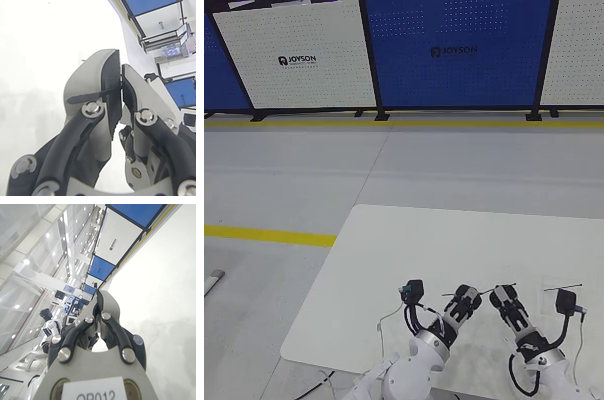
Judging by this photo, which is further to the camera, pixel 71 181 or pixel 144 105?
pixel 144 105

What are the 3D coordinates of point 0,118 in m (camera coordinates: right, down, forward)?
(-0.094, 0.018, 0.209)

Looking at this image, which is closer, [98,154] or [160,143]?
[160,143]

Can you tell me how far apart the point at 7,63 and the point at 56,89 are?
0.085 m

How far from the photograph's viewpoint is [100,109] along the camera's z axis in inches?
3.69

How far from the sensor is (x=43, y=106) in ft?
0.872

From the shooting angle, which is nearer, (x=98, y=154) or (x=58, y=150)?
(x=58, y=150)

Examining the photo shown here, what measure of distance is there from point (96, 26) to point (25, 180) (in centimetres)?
45.3

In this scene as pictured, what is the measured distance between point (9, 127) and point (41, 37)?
0.135 meters

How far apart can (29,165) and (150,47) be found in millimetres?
4072

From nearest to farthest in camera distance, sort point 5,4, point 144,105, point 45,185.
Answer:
point 45,185 → point 144,105 → point 5,4

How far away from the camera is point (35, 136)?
24.5 cm

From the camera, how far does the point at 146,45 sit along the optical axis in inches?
151.13

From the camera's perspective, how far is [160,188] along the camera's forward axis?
0.069 m

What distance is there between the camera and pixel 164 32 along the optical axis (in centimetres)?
368.0

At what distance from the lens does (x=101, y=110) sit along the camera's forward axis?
9.4 cm

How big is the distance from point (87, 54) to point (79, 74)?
0.317 meters

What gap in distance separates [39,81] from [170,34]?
3.856 meters

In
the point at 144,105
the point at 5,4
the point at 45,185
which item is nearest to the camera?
the point at 45,185

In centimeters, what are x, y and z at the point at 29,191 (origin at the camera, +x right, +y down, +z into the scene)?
(-2.3, 3.1, 7.7)

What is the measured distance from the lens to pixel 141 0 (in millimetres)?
2904

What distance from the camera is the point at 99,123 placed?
0.094m

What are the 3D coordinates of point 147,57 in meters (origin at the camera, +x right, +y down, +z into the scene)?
(1.056, -0.852, 3.958)
